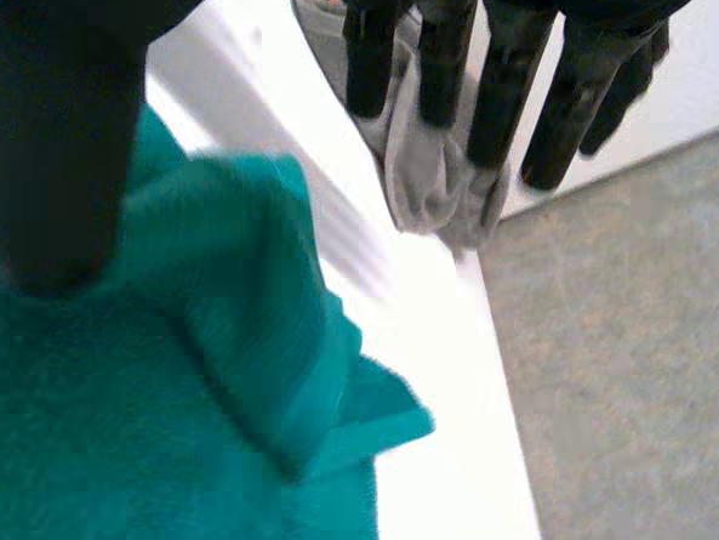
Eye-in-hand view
What's the distance to pixel (262, 47) from the camera position? A rough figure will do. 383 mm
Please report the distance between the lens and pixel (483, 279). A rough figure will do. 846 mm
How far away does pixel (428, 194) sit from the point where this was shot? A rough figure will do. 538 mm
Which has more distance from the camera: pixel (203, 148) or pixel (380, 348)? pixel (380, 348)
Find the distance between pixel (428, 194) and pixel (203, 148). A rough figure will do. 318 mm
I need to know: is pixel (454, 303) nearer the camera than pixel (241, 44) is? Write 1 for yes and 0 for no. 0
